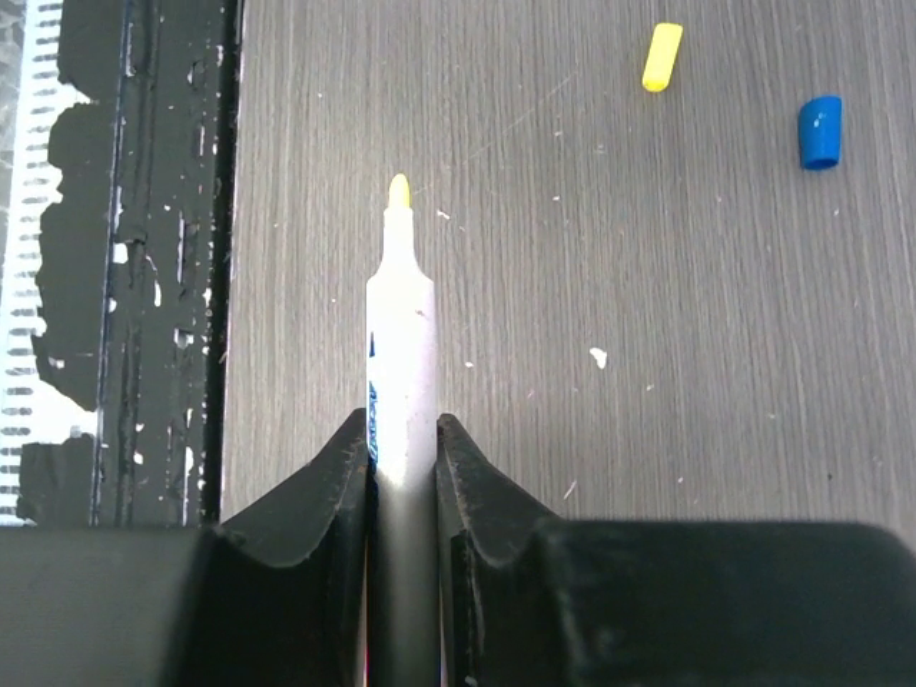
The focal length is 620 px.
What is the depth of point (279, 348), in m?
0.325
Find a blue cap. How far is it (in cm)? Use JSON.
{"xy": [823, 108], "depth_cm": 28.5}
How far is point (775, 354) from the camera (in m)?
0.288
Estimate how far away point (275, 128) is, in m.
0.341
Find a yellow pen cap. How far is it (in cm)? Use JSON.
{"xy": [667, 35], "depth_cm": 30.1}
